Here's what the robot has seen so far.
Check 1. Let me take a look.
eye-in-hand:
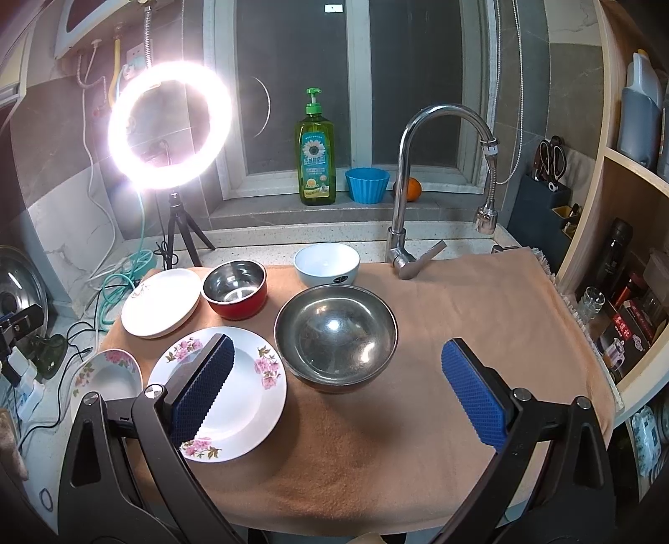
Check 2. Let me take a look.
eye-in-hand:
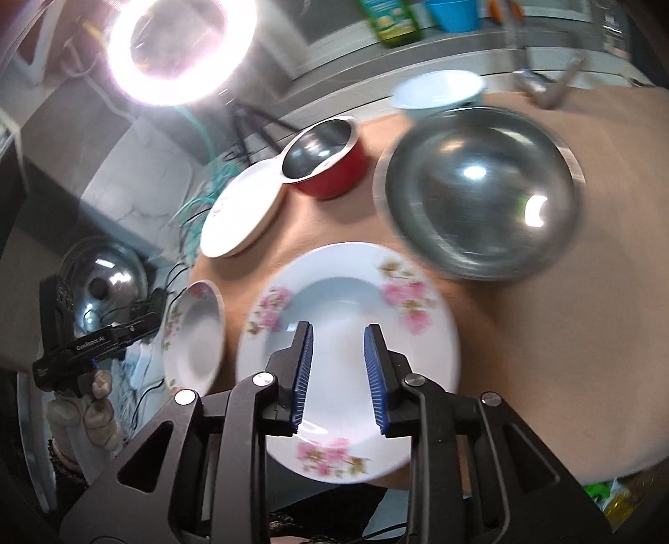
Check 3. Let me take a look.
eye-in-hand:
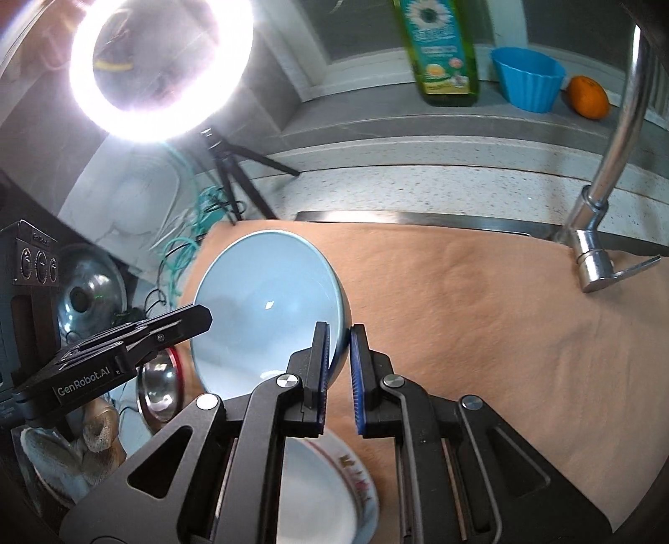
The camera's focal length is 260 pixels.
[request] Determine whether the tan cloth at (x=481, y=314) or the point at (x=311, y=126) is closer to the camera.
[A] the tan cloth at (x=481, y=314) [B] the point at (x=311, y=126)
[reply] A
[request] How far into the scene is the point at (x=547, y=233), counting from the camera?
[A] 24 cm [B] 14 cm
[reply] A
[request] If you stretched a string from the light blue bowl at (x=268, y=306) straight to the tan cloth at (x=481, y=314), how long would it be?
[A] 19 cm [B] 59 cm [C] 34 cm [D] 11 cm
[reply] A
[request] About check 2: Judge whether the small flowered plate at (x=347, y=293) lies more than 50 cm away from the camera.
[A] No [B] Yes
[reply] A
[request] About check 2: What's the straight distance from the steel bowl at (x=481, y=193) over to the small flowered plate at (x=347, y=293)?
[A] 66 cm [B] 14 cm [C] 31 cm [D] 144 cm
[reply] B
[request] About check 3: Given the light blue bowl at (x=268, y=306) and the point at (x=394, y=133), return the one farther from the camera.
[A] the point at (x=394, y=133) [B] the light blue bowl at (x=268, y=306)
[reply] A
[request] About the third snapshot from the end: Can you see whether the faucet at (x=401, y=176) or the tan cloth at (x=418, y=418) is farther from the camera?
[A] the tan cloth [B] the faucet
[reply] B
